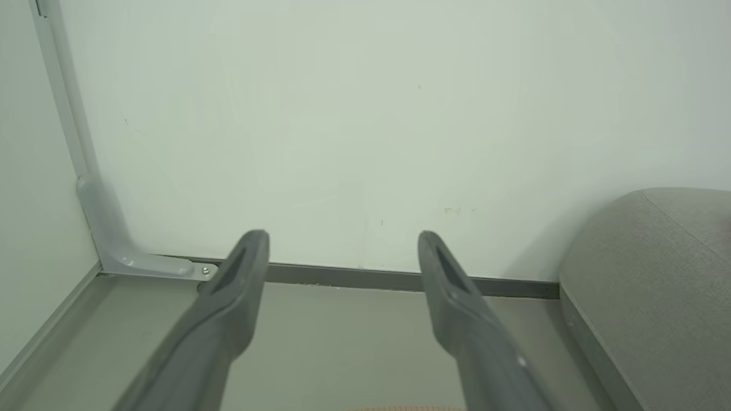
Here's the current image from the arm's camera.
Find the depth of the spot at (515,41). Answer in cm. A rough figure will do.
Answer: 56cm
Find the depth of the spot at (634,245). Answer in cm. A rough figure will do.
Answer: 59cm
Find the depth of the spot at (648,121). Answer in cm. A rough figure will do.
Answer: 64cm
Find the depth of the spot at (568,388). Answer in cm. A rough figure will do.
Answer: 66cm
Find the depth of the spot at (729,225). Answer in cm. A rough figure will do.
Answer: 52cm
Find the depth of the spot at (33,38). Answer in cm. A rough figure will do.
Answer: 45cm
